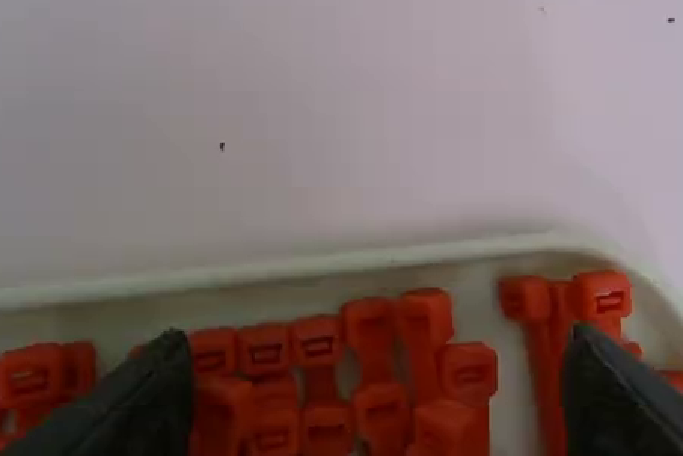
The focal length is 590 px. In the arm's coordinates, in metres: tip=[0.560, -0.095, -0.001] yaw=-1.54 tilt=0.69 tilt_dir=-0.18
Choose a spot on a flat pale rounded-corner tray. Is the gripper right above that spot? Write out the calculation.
Flat pale rounded-corner tray: at (333, 263)
Spot straight below the gripper: (369, 350)
Gap right in the picture: about -0.007 m
Gap up in the picture: about 0.015 m
Picture right, in the arm's axes = (cos(yaw), sin(yaw)) = (cos(-1.54), sin(-1.54)) = (0.031, -1.000)
Picture up, in the arm's axes = (-sin(yaw), cos(yaw)) = (1.000, 0.031)
Move = gap right * picture right + gap up * picture up = -0.007 * (0.031, -1.000) + 0.015 * (1.000, 0.031) = (0.015, 0.007) m
New position = tip + move = (0.560, -0.095) + (0.015, 0.007) = (0.575, -0.088) m
Distance to move = sqrt(0.015^2 + 0.007^2) = 0.017 m
Lined up (within 0.02 m)? 0.017 < 0.02, so yes
